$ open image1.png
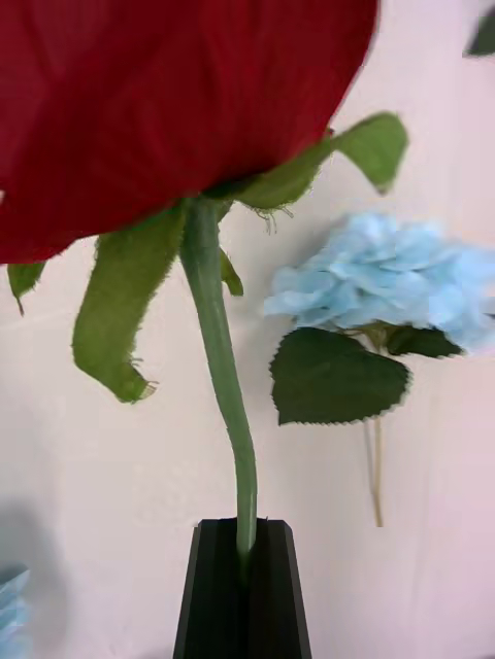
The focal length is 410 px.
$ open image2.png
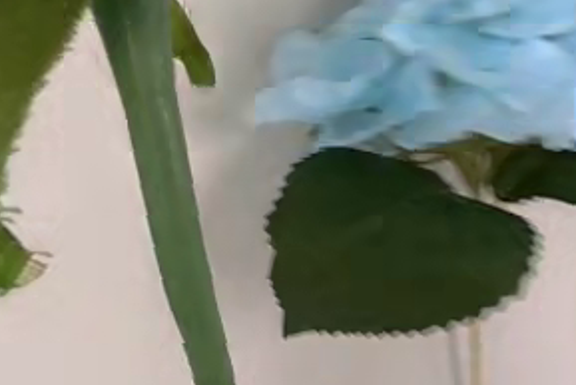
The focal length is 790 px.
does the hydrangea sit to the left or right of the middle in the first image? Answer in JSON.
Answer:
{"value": "right"}
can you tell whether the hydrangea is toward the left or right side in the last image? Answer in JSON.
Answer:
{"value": "right"}
